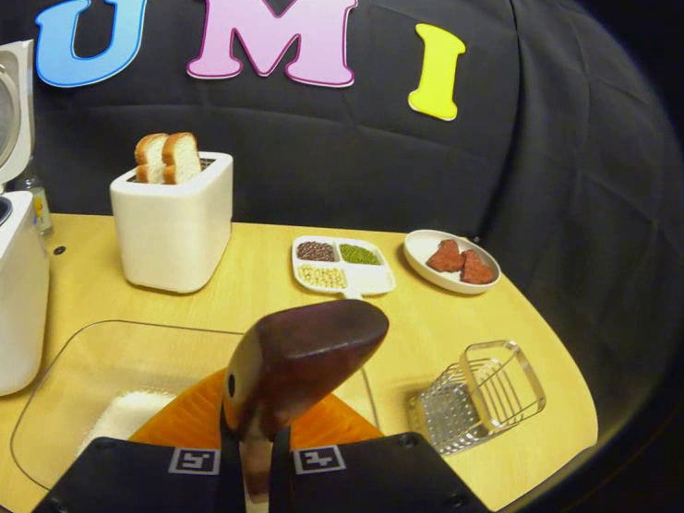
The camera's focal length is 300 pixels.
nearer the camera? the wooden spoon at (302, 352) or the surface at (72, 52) The wooden spoon at (302, 352).
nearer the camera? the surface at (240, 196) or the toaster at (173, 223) The toaster at (173, 223).
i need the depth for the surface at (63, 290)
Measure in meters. Roughly 0.28 meters.
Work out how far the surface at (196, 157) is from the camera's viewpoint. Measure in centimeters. Roughly 35 centimeters.
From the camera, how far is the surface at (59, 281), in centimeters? Roughly 29 centimeters.
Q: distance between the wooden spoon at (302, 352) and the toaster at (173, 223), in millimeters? Roughly 300 millimeters.
